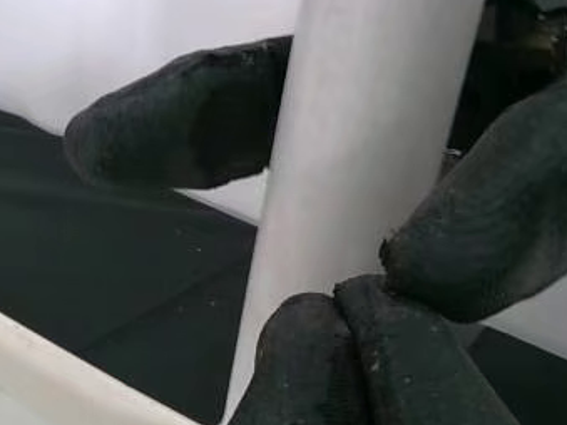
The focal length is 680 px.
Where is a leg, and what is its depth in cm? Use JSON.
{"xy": [377, 54], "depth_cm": 12.3}
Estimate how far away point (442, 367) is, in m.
0.071
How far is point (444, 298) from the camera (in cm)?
9.0
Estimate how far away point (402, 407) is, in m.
0.066
